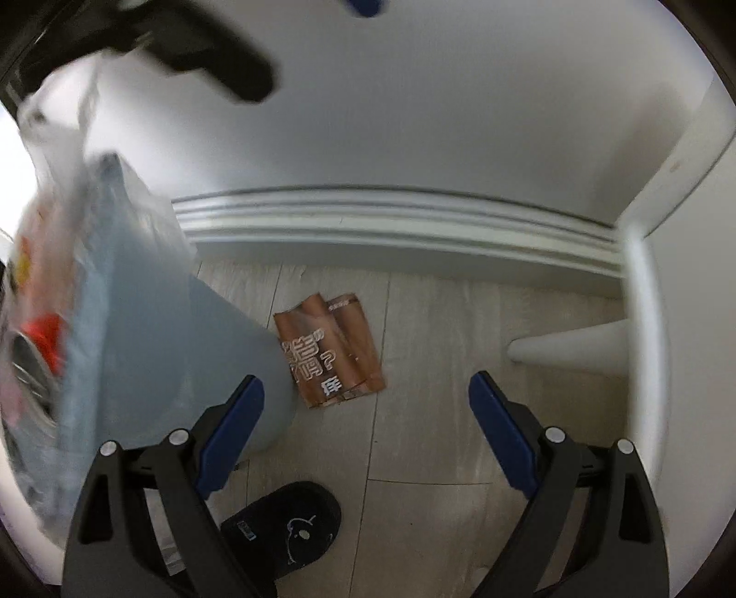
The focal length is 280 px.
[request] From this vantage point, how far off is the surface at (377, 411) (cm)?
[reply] 37.3 cm
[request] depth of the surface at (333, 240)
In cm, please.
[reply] 37.0 cm
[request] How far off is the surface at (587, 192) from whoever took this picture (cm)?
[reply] 24.7 cm
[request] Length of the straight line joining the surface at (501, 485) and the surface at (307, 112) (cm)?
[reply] 53.0 cm
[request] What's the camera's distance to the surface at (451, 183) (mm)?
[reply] 302 mm
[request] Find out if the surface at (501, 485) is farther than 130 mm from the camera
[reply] yes
